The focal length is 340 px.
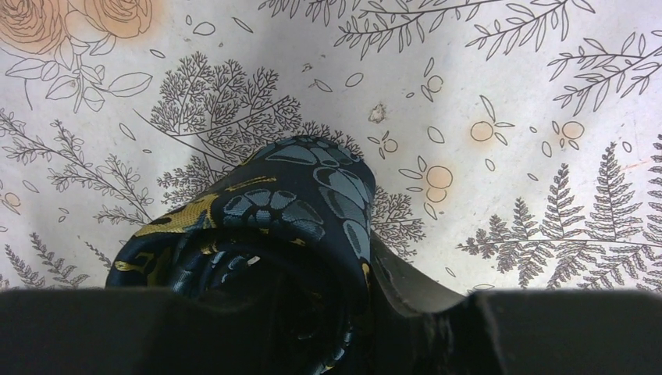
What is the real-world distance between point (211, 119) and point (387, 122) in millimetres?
72

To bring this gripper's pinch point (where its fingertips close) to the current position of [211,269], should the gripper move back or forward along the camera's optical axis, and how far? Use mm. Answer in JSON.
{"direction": "back", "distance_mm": 40}

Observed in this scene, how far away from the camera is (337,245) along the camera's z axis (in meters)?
0.09

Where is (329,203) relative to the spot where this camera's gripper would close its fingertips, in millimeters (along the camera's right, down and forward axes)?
(-1, -15, -48)

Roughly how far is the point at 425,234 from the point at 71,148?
0.16 m

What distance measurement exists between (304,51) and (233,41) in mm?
27

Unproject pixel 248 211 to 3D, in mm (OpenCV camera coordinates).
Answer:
(-23, 5, 90)

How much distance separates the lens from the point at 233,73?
0.13 m

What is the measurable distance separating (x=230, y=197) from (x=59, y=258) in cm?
14.6

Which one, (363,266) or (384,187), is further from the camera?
(384,187)

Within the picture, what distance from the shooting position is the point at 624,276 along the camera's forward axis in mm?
149

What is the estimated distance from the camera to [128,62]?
0.13 m

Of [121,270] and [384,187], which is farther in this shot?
[384,187]

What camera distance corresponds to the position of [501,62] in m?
0.12

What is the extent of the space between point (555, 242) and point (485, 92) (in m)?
0.07

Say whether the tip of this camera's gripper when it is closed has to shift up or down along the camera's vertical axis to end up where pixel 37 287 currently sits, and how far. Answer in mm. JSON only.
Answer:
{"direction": "down", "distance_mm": 34}

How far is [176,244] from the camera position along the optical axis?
10.2cm

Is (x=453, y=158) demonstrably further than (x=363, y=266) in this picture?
Yes

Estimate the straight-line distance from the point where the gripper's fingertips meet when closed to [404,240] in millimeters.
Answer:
33

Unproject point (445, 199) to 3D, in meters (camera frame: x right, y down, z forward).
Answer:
(0.047, 0.003, 0.143)

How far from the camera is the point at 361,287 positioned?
0.09 meters

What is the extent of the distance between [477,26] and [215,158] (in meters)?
0.11

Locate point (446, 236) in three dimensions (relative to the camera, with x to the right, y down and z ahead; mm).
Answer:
(50, 20, 149)

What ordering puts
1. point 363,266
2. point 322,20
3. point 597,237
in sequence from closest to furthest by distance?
point 363,266, point 322,20, point 597,237

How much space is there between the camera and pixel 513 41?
4.65 inches

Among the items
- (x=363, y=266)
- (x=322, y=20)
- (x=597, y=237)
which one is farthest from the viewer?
(x=597, y=237)

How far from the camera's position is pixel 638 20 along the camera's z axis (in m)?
0.11
